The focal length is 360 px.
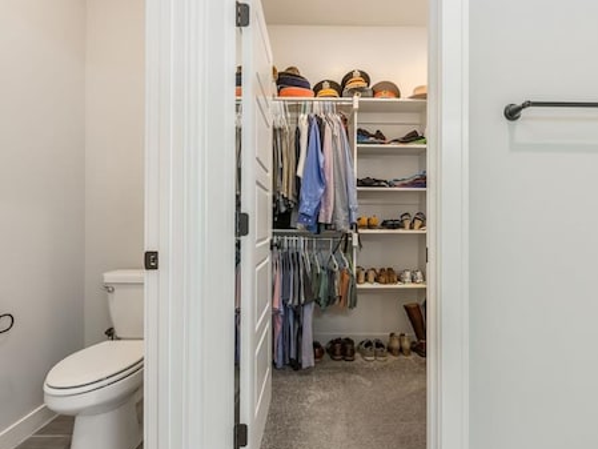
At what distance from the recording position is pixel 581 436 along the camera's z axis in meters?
1.12

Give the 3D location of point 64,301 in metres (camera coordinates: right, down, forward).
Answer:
(-1.34, 0.44, 2.16)

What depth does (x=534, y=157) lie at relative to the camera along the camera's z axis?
1.10m

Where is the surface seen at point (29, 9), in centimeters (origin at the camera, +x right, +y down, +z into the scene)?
(-135, -109, 187)

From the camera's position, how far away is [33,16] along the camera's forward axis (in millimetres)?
1896

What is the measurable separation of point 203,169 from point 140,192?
141 centimetres

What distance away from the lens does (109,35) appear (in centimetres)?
229

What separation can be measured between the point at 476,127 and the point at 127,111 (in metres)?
2.07

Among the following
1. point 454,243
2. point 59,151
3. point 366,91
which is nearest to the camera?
point 454,243

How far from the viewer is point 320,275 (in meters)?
2.56

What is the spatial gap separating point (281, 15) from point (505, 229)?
8.09 ft

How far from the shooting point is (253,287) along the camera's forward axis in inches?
55.2

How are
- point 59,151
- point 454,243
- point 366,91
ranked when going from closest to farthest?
point 454,243, point 59,151, point 366,91

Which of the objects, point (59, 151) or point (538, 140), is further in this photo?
point (59, 151)

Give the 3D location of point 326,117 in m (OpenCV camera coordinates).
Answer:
(0.21, -0.76, 2.51)

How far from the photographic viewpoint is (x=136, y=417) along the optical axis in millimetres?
1736

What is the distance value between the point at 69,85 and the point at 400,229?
2339 millimetres

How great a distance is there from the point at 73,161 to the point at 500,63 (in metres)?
2.28

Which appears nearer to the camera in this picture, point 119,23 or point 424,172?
point 119,23

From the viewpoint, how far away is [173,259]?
108 centimetres

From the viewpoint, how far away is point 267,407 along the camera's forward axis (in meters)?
1.89

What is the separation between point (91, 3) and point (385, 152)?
7.33 ft

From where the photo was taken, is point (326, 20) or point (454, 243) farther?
point (326, 20)
